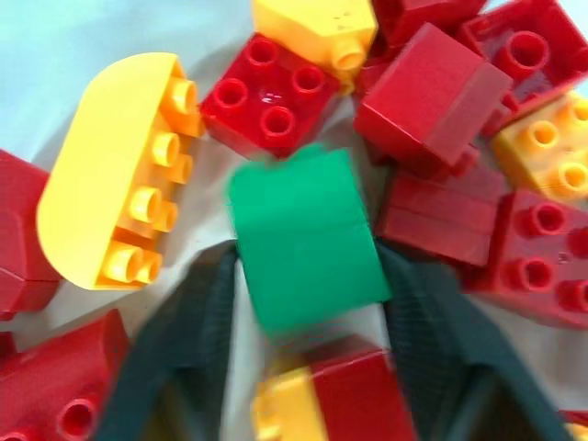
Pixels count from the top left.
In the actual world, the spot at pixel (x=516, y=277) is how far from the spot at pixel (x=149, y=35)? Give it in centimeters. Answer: 13.7 centimetres
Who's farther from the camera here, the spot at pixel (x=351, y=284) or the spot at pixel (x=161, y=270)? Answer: The spot at pixel (x=161, y=270)
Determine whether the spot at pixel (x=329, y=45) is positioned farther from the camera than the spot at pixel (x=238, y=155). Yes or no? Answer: No
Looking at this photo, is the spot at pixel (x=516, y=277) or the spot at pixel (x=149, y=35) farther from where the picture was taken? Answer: The spot at pixel (x=149, y=35)
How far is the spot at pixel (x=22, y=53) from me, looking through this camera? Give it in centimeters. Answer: 12.4 centimetres
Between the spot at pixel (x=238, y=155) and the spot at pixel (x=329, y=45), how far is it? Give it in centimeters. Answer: 4.4 centimetres
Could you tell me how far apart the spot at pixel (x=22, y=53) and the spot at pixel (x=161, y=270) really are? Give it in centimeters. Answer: 9.1 centimetres
